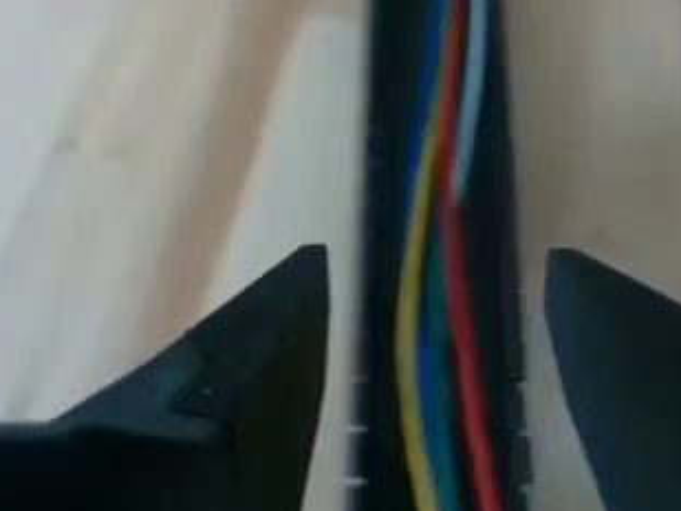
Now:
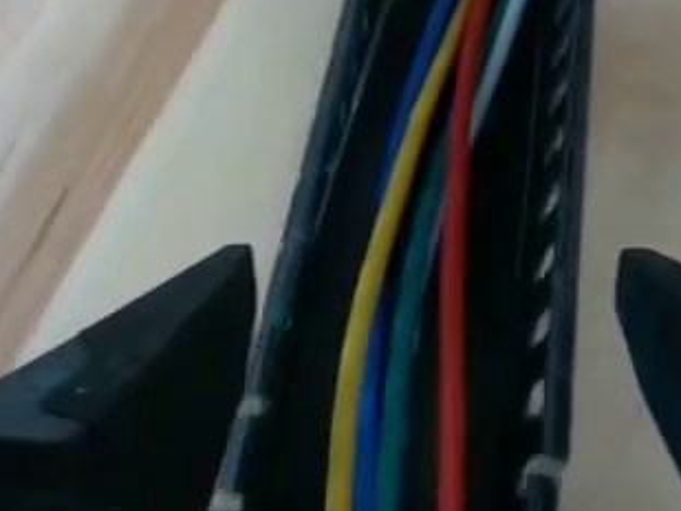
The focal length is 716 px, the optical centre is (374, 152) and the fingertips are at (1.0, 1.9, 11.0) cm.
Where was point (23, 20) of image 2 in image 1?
[142, 154]
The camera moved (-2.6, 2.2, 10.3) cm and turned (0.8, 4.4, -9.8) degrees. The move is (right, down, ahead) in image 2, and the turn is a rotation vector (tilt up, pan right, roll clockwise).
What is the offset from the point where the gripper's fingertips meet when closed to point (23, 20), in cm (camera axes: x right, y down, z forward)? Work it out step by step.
In image 1: (142, 154)
Lens distortion: small
With the camera's turn undone = (142, 154) rotated by (-0.8, -4.4, 9.8) degrees = (82, 119)
Parallax in y = 119 - 20 = 99 px
Pixels from centre = 119 - 152 = -33 px
Depth = (focal length × move down - pixels from centre × move ahead) / parallax = (716 × 2.2 - (-33) × 10.3) / 99 = (1575.2 - (-339.9)) / 99 = 1915.1 / 99 = 19.3 cm
Right of the camera = (x - centre x) × depth / focal length = (23 - 374) × 19.3 / 716 = -9.5 cm
Down from the camera = (y - centre y) × depth / focal length = (20 - 152) × 19.3 / 716 = -3.6 cm
From the fingertips = (right, down, depth) - fingertips = (-9.5, -3.6, 19.3) - (1.0, 1.9, 11.0) = (-10.5, -5.5, 8.3) cm
Between the fingers? no
